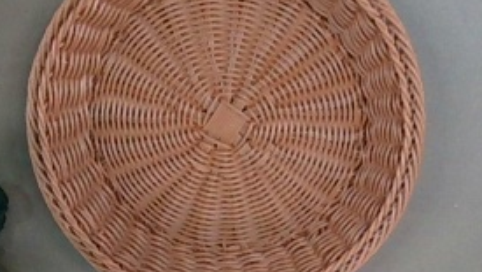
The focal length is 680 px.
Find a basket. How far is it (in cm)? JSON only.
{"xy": [228, 104], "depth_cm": 53.6}
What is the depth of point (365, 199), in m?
0.529
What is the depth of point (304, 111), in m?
0.535
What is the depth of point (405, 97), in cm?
48.4
